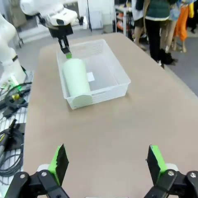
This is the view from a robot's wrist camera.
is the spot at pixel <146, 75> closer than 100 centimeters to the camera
yes
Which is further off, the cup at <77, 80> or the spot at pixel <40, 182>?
cup at <77, 80>
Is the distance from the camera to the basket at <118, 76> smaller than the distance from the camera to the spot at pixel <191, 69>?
yes
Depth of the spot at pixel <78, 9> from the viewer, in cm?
349.7
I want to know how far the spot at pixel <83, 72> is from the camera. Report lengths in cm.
49.7
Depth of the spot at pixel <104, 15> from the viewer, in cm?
373.5
